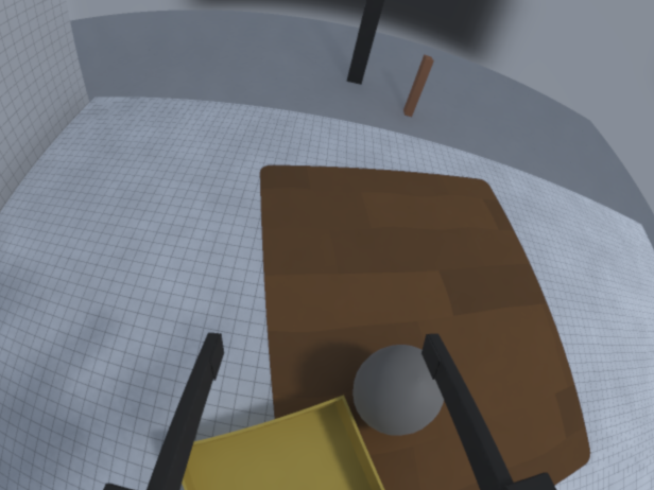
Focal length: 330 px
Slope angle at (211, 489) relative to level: 0°
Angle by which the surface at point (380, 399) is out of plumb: 41°
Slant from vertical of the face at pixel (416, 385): 82°
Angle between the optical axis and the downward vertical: 37°
